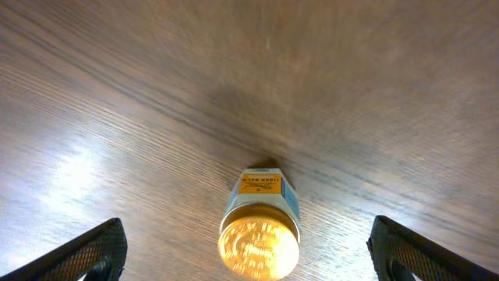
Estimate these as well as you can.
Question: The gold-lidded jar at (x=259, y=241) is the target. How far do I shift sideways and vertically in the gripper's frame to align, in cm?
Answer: 0.5 right and 2.1 down

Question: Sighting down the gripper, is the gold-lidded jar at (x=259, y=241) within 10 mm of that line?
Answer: No

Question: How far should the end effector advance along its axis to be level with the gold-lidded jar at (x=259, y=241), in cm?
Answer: 1.4

